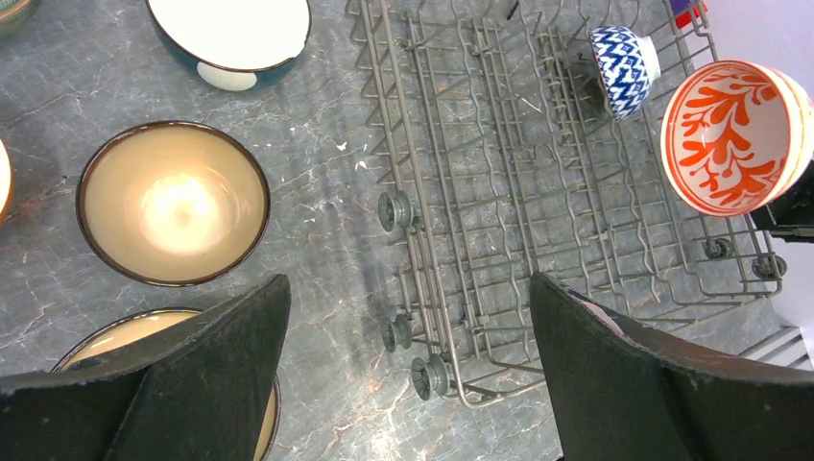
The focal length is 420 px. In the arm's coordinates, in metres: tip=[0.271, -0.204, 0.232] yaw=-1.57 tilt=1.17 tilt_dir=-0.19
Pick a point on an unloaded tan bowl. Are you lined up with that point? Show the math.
Unloaded tan bowl: pixel (174, 186)
Going straight down, the gripper lands at: (305, 313)
Error right in the picture ≈ -0.106 m
Error up in the picture ≈ 0.091 m
Picture right, in the arm's axes = (cos(yaw), sin(yaw)) = (cos(-1.57), sin(-1.57)) = (0.001, -1.000)
Picture up, in the arm's axes = (-sin(yaw), cos(yaw)) = (1.000, 0.001)
Move = error right · picture right + error up · picture up = -0.106 · (0.001, -1.000) + 0.091 · (1.000, 0.001) = (0.091, 0.106) m
Target = tip + move = (0.271, -0.204) + (0.091, 0.106) = (0.362, -0.098) m
Length of the move = √(0.091² + 0.106²) = 0.140 m
Lined up (within 0.02 m)? 0.140 ≥ 0.02, so no
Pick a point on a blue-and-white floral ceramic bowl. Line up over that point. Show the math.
Blue-and-white floral ceramic bowl: pixel (235, 40)
Going straight down, the gripper lands at: (305, 313)
Error right in the picture ≈ -0.073 m
Error up in the picture ≈ 0.192 m
Picture right, in the arm's axes = (cos(yaw), sin(yaw)) = (cos(-1.57), sin(-1.57)) = (0.001, -1.000)
Picture up, in the arm's axes = (-sin(yaw), cos(yaw)) = (1.000, 0.001)
Move = error right · picture right + error up · picture up = -0.073 · (0.001, -1.000) + 0.192 · (1.000, 0.001) = (0.192, 0.073) m
Target = tip + move = (0.271, -0.204) + (0.192, 0.073) = (0.463, -0.131) m
Length of the move = √(0.192² + 0.073²) = 0.205 m
Lined up before moving (within 0.02 m)? 0.205 ≥ 0.02, so no
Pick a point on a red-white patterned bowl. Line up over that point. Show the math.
Red-white patterned bowl: pixel (733, 130)
Going straight down, the gripper lands at: (305, 313)
Error right in the picture ≈ 0.299 m
Error up in the picture ≈ 0.139 m
Picture right, in the arm's axes = (cos(yaw), sin(yaw)) = (cos(-1.57), sin(-1.57)) = (0.001, -1.000)
Picture up, in the arm's axes = (-sin(yaw), cos(yaw)) = (1.000, 0.001)
Move = error right · picture right + error up · picture up = 0.299 · (0.001, -1.000) + 0.139 · (1.000, 0.001) = (0.139, -0.299) m
Target = tip + move = (0.271, -0.204) + (0.139, -0.299) = (0.410, -0.503) m
Length of the move = √(0.139² + (-0.299)²) = 0.330 m
Lined up before moving (within 0.02 m)? 0.330 ≥ 0.02, so no
